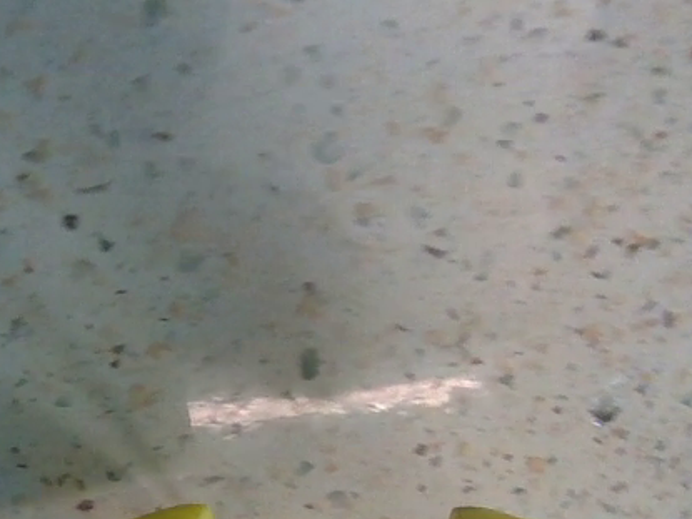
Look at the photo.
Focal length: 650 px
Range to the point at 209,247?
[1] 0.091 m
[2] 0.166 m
1
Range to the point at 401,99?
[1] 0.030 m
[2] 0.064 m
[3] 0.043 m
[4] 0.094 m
4
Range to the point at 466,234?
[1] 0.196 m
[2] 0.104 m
2
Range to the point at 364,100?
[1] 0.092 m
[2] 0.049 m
1
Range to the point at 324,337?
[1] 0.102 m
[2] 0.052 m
1
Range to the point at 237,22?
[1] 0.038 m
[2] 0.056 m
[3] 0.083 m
3
